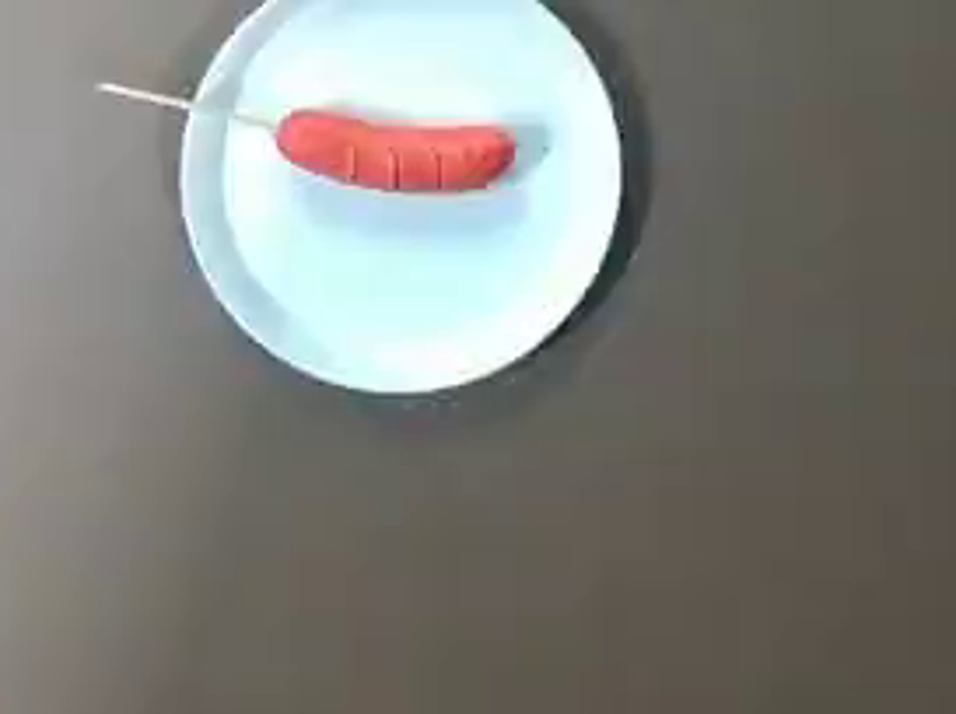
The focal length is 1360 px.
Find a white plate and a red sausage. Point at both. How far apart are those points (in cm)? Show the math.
White plate: at (397, 313), depth ~ 59.3 cm
Red sausage: at (397, 159), depth ~ 55.6 cm
Gap across the image ~ 6.4 cm
Depth gap = 59.3 - 55.6 = 3.7 cm
Total distance = sqrt(gap across the image**2 + depth gap**2) = sqrt(6.4**2 + 3.7**2) = 7.4 cm
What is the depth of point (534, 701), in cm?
62.3
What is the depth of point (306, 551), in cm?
61.6
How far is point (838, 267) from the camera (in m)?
0.58
